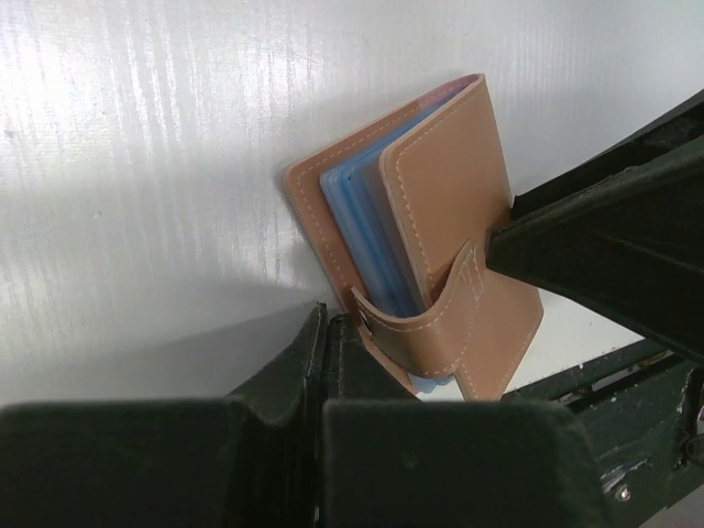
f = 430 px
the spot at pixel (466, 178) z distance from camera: 137 millimetres
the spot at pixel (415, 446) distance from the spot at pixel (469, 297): 104 millimetres
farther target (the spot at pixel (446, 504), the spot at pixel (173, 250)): the spot at pixel (173, 250)
